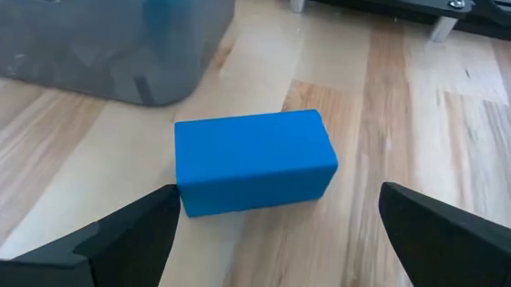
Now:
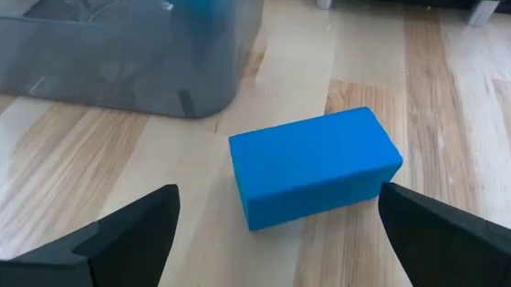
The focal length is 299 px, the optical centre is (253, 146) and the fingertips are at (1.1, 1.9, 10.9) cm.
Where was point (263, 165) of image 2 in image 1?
[204, 153]
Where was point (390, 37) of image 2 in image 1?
[355, 45]
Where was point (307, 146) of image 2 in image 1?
[250, 138]
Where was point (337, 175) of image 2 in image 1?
[276, 170]
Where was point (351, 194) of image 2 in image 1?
[291, 192]
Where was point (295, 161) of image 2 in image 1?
[236, 151]
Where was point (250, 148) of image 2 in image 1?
[195, 135]
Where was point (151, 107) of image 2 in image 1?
[111, 93]
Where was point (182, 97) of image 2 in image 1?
[139, 84]
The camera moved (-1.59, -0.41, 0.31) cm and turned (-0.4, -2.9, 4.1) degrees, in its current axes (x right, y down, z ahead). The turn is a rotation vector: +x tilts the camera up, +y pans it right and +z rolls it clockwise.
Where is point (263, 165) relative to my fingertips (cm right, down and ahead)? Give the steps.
Same point in image 1: (204, 153)
Lens distortion: small
Corrected for the turn = (204, 153) rotated by (0.4, 2.9, -4.1) degrees = (220, 154)
Disparity in x = 220 - 263 = -43 px
Pixels from centre = 220 - 253 = -33 px
Depth = (focal length · move right - pixels from centre · move ahead) / disparity = (299 · (-1.59) - (-33) · 0.31) / (-43) = (-475.41 - (-10.23)) / (-43) = -465.18 / (-43) = 10.8 cm
Right of the camera = (x - centre x) · depth / focal length = (263 - 253) · 10.8 / 299 = 0.4 cm
Down from the camera = (y - centre y) · depth / focal length = (165 - 146) · 10.8 / 299 = 0.7 cm
Offset = (right, down, depth) - fingertips = (0.4, 0.7, 10.8) - (1.1, 1.9, 10.9) = (-0.7, -1.2, -0.1) cm
Between the fingers? maybe
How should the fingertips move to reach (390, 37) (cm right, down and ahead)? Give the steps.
Same point in image 1: (355, 45)
Lens distortion: small
Corrected for the turn = (355, 45) rotated by (0.4, 2.9, -4.1) degrees = (365, 33)
Disparity in x = 365 - 390 = -25 px
Pixels from centre = 365 - 253 = 112 px
Depth = (focal length · move right - pixels from centre · move ahead) / disparity = (299 · (-1.59) - 112 · 0.31) / (-25) = (-475.41 - 34.72) / (-25) = -510.13 / (-25) = 20.4 cm
Right of the camera = (x - centre x) · depth / focal length = (390 - 253) · 20.4 / 299 = 9.3 cm
Down from the camera = (y - centre y) · depth / focal length = (37 - 146) · 20.4 / 299 = -7.4 cm
Offset = (right, down, depth) - fingertips = (9.3, -7.4, 20.4) - (1.1, 1.9, 10.9) = (8.2, -9.3, 9.5) cm
Between the fingers? no
